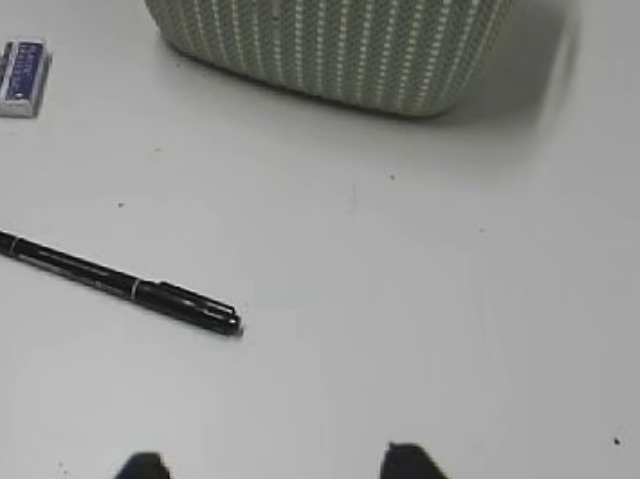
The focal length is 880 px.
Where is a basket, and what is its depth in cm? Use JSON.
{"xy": [338, 18], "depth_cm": 39.6}
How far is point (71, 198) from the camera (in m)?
0.419
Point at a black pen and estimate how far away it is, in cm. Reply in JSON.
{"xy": [100, 278], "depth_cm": 38.8}
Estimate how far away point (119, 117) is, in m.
0.448
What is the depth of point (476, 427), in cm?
35.7
